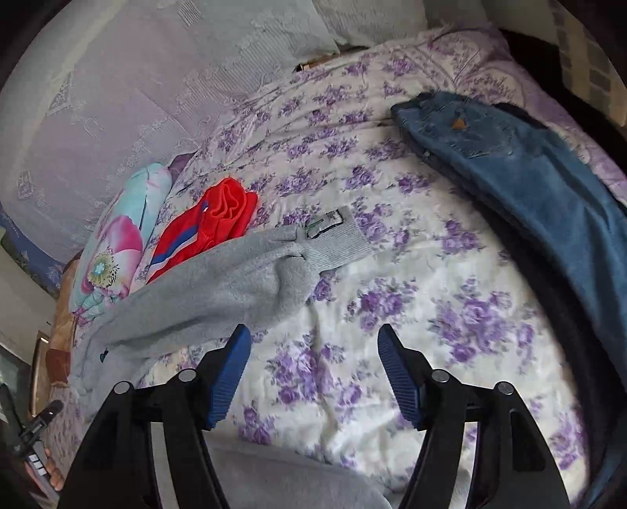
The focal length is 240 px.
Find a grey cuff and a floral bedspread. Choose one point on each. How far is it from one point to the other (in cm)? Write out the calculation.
Grey cuff: at (340, 244), depth ≈ 23.5 cm
Floral bedspread: at (314, 142), depth ≈ 37.9 cm
Offset across the image ≈ 19.6 cm
Depth offset = 37.9 - 23.5 = 14.4 cm
Straight-line distance = sqrt(offset across the image^2 + depth offset^2) = sqrt(19.6^2 + 14.4^2) = 24.3 cm
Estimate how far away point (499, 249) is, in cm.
17.8
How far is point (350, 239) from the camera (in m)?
0.238
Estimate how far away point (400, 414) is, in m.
0.149
